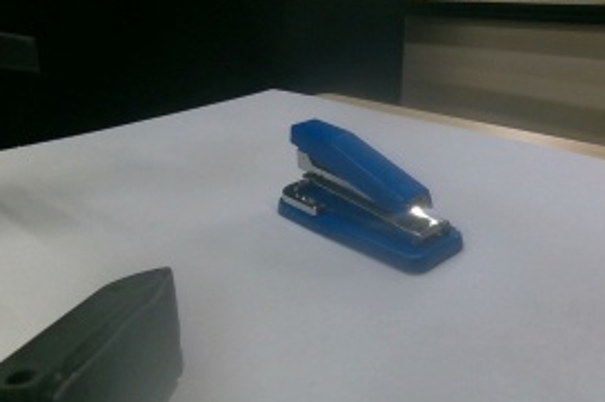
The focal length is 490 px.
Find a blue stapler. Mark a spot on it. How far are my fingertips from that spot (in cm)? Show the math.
Where the fingertips would meet: at (400, 280), depth ≈ 11.2 cm
Blue stapler: at (356, 201), depth ≈ 30.6 cm
Ahead = object depth - fingertip depth = 30.6 - 11.2 = 19.4 cm
Right of the fingertips ≈ -1.2 cm
Down from the fingertips ≈ -3.9 cm
Total distance = √(ahead² + right² + down²) = √(19.4² + (-1.2)² + (-3.9)²) = 19.8 cm
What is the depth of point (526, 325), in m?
0.23
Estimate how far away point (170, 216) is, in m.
0.35
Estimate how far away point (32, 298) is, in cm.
26.6
